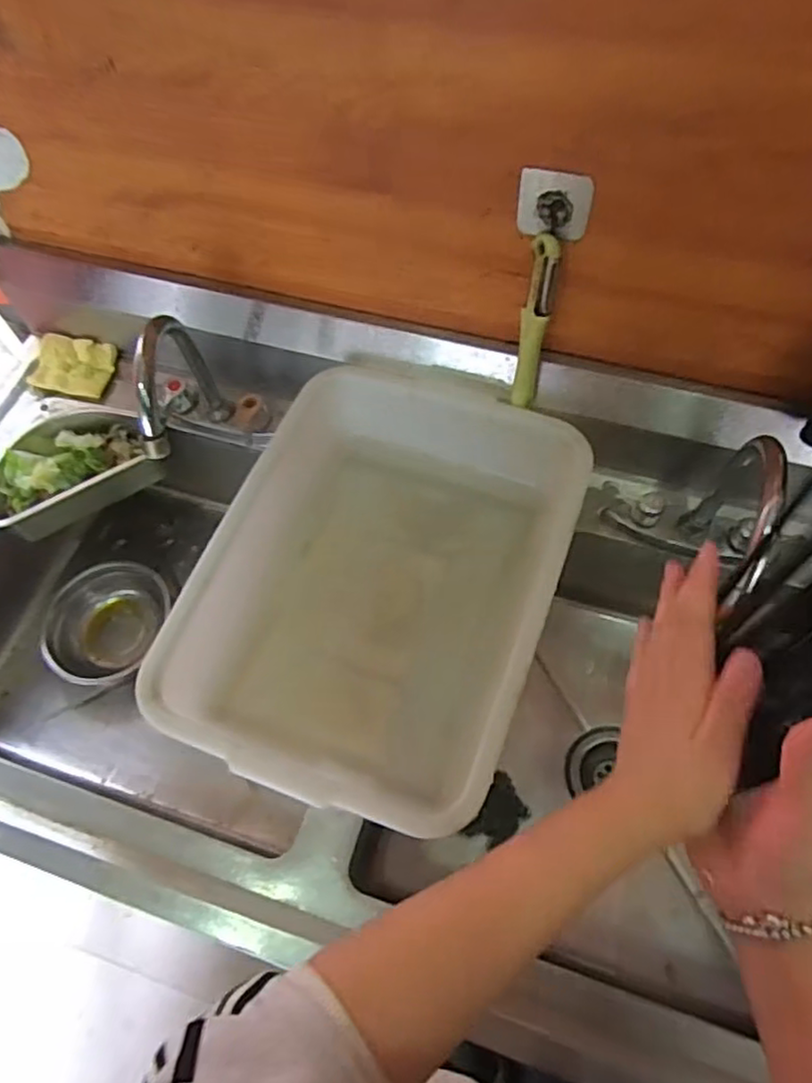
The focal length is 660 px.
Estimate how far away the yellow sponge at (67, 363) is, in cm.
82.7
